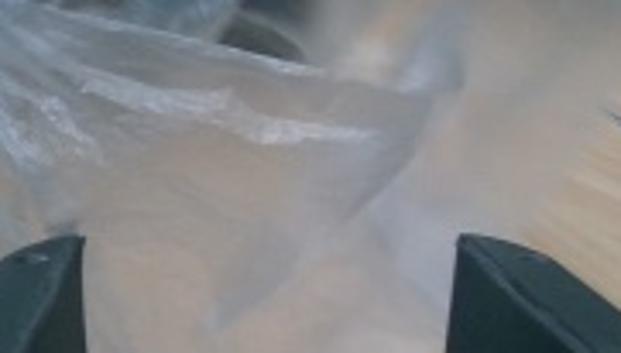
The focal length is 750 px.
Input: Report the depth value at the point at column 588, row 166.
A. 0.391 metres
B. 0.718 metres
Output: A
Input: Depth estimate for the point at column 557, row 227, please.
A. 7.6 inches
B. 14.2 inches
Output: B
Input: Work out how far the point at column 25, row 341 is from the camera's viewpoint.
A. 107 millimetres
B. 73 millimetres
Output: B
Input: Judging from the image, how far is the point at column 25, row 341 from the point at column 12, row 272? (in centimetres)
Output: 2.0 centimetres
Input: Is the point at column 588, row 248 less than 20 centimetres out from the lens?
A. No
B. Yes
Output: A
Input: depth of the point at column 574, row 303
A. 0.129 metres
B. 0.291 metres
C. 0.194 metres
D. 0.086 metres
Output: D
